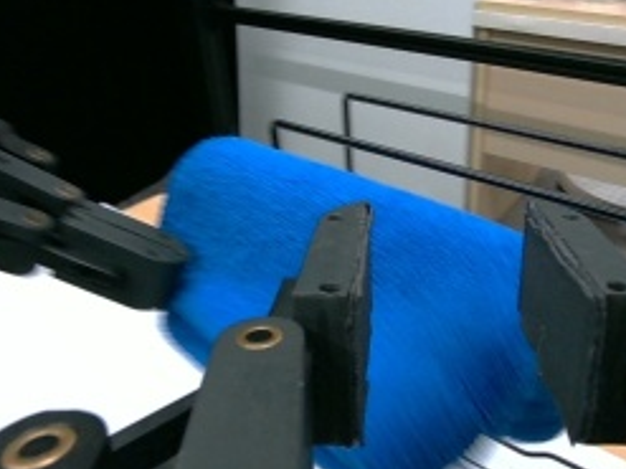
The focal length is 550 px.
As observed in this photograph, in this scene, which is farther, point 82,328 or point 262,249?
point 82,328

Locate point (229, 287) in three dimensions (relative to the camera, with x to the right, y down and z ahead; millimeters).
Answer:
(-26, 17, 189)

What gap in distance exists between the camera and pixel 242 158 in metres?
0.197

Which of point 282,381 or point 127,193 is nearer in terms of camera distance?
point 282,381

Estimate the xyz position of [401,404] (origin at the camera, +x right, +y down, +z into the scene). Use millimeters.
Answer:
(24, 45, 147)

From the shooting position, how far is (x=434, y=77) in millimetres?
1521

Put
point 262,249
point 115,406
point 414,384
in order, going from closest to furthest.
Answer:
point 414,384 → point 262,249 → point 115,406

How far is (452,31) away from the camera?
139.8cm

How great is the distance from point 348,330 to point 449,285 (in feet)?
0.277

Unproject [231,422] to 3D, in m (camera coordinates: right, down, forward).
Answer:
(-0.008, 0.019, 0.058)

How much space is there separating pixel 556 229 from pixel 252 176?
0.121 metres

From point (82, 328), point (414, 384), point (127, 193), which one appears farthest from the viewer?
point (127, 193)

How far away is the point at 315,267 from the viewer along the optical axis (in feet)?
0.268

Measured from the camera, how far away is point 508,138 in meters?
1.470

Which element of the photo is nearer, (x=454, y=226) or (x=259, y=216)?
(x=454, y=226)

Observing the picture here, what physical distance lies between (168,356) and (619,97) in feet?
3.929

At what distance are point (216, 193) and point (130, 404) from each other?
1.112 feet

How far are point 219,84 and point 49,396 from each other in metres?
1.351

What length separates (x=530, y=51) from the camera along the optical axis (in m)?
0.990

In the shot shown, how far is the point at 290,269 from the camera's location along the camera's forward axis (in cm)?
17.6

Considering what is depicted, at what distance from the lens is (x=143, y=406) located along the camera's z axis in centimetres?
47.5

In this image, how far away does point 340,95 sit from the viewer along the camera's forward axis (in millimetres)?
1798

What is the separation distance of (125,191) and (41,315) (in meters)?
1.315
